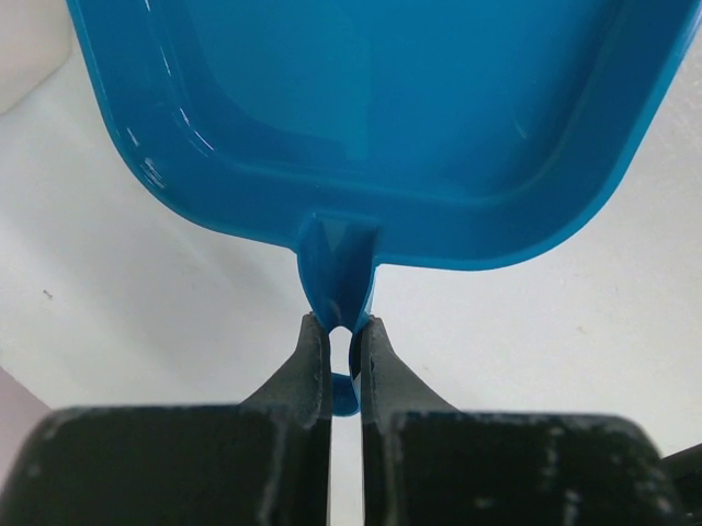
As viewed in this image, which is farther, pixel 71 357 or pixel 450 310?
pixel 71 357

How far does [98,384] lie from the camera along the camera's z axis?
1.043 feet

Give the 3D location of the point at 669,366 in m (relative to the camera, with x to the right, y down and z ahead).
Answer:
(0.162, 0.051, 0.218)

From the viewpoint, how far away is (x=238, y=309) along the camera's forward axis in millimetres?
261

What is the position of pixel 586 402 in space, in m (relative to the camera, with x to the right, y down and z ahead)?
(0.129, 0.076, 0.236)

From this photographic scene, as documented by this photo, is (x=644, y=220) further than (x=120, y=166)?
No

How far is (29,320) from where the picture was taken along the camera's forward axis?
1.005 feet

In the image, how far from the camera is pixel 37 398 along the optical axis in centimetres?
34.3

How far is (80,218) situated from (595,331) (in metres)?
0.300

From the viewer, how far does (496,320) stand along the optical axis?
0.228 meters

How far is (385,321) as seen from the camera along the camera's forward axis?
0.792ft

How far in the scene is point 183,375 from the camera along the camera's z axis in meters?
0.294

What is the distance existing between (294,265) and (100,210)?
0.123 metres

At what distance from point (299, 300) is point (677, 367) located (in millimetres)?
202

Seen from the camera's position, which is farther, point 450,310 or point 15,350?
point 15,350

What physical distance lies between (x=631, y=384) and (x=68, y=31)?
34.2cm

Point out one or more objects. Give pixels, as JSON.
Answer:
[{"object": "dustpan", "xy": [362, 121]}]

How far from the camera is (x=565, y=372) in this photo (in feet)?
0.759
